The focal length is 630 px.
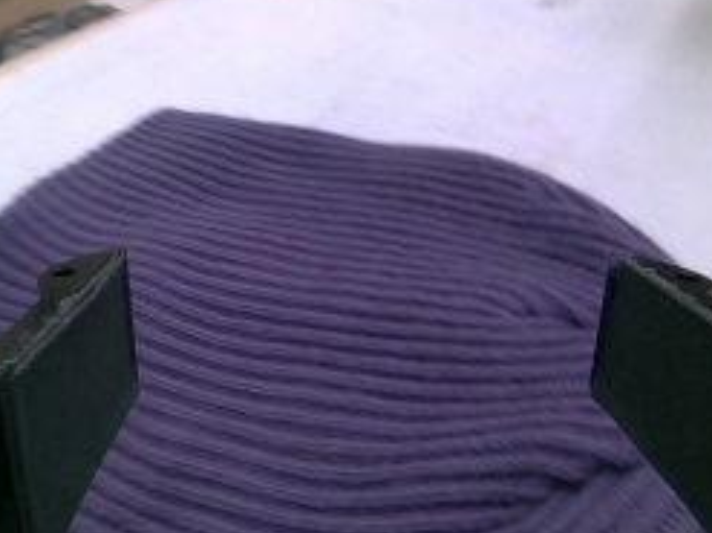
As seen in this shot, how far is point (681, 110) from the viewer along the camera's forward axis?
0.316 metres

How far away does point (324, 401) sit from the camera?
0.568 feet

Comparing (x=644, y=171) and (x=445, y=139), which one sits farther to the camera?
(x=445, y=139)

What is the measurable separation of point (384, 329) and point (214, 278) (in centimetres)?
6.1

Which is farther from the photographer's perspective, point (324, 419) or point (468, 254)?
point (468, 254)

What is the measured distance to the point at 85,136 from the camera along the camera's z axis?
13.07 inches

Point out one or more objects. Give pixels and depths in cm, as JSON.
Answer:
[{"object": "beanie", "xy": [341, 344], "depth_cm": 18.6}]

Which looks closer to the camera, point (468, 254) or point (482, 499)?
point (482, 499)

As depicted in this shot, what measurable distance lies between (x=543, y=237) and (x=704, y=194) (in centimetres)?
9.3

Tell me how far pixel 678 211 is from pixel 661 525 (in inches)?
5.80

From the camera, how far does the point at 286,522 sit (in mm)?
149

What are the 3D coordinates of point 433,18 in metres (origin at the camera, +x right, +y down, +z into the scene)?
(0.053, -0.171, 0.435)

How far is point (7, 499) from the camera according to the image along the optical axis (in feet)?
0.216

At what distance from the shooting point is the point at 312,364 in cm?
18.2

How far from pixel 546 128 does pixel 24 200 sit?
0.776 feet

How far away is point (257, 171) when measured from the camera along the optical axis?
0.852 feet

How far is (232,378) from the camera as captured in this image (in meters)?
0.181

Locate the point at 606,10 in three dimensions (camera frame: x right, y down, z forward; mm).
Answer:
(165, -170, 425)
